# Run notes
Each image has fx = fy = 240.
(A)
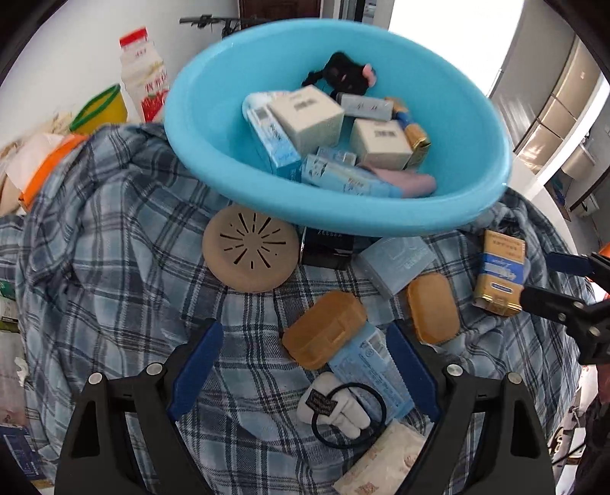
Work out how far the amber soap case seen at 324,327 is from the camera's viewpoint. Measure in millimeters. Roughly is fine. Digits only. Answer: 152
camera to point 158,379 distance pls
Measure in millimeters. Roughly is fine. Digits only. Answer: 62
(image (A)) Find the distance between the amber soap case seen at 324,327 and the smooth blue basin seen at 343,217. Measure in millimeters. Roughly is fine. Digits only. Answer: 83
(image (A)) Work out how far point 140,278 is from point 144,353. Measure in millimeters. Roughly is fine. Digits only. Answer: 53
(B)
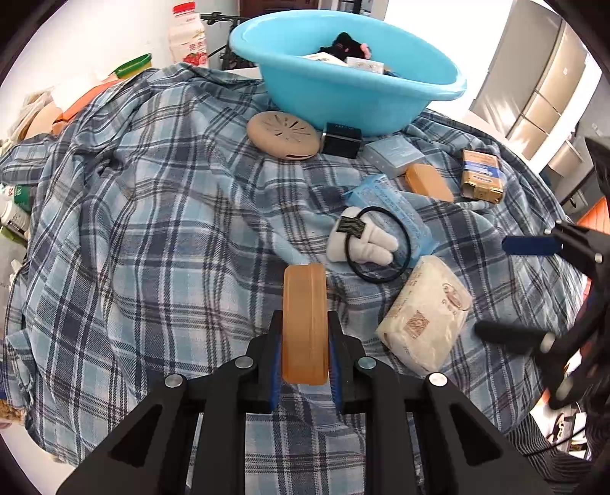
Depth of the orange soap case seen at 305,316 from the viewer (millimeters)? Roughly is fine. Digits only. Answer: 107
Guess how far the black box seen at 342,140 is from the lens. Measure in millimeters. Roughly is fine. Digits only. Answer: 223
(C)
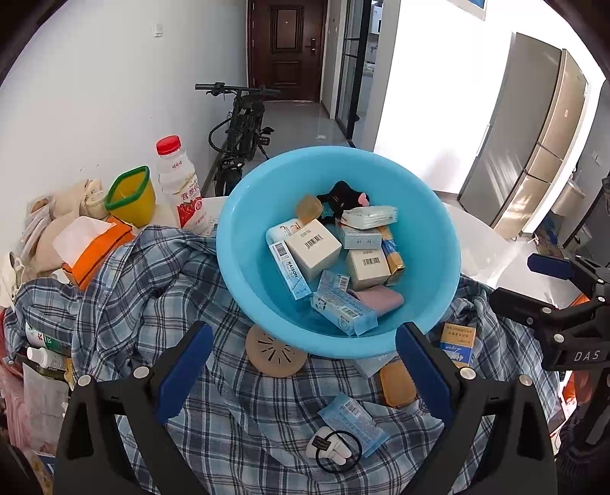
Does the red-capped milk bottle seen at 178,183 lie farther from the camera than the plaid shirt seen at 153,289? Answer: Yes.
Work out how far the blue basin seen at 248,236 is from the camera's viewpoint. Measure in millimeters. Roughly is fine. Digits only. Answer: 295
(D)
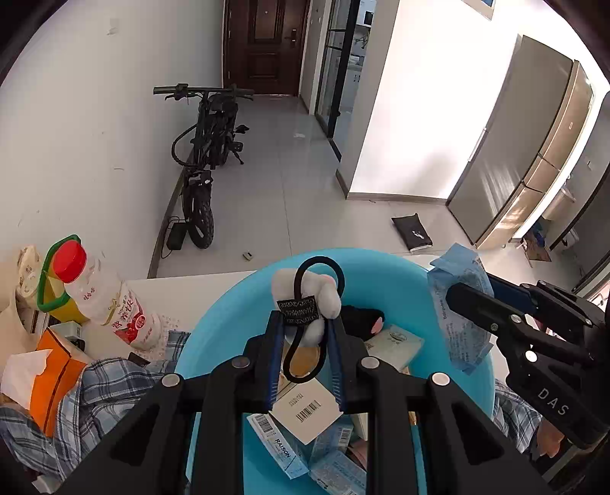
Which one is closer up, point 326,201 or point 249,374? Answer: point 249,374
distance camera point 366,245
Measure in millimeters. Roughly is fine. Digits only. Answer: 1379
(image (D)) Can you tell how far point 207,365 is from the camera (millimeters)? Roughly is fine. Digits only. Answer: 170
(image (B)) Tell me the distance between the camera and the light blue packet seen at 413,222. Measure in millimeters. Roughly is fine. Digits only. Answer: 180
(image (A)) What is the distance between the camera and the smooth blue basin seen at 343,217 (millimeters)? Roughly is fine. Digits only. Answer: 100
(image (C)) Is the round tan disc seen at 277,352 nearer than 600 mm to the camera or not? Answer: Yes.
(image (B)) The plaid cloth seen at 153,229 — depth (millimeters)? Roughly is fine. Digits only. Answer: 164
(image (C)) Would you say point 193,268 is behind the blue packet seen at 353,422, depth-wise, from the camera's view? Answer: Yes.
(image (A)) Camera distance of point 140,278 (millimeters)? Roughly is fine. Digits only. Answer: 137
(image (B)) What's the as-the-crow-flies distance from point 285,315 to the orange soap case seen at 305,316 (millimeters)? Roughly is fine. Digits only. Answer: 10
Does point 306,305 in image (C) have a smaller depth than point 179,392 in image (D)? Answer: No.
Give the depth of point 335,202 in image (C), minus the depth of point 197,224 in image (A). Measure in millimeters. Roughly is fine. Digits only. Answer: 181
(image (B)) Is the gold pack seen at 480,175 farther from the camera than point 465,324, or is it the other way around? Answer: gold pack seen at 480,175
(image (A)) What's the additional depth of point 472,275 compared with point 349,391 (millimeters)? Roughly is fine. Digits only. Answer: 44
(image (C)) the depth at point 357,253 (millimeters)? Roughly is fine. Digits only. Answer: 318
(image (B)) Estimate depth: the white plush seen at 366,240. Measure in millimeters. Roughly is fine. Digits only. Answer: 173
